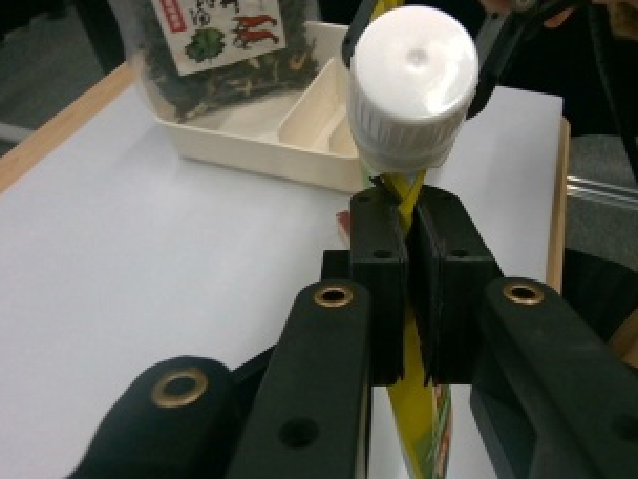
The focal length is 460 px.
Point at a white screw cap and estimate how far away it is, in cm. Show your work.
Pixel: (416, 61)
Endpoints: (352, 87), (473, 93)
Size in the image = √((473 - 352)² + (93 - 87)²) = 121 px
True size ≈ 2.4 cm
Distance = focal length · true size / size in the image = 460 · 2.4 / 121 = 9.1 cm
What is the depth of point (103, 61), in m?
1.341
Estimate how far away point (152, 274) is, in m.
0.370
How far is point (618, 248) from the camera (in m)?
1.214
